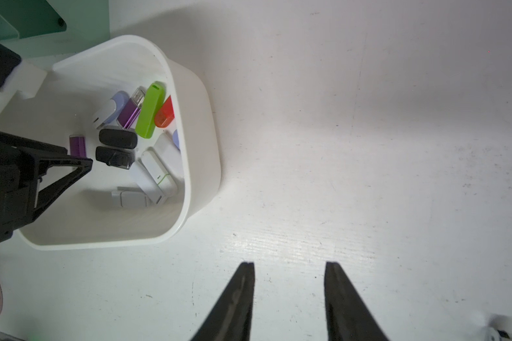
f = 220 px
Lateral shift needed to align the end effector with the small purple usb flash drive at 78,145? Measure in cm. Reply in plain English.
Answer: Measured left/right from the fingertips, the small purple usb flash drive at 78,145 sits 26.1 centimetres to the left.
What forward distance along the gripper's axis separates the fingertips from the small purple usb flash drive at 78,145? Measure in cm. Reply in plain English.
Answer: Depth-wise, along the approach, the small purple usb flash drive at 78,145 lies in front of the fingers by 18.3 centimetres.
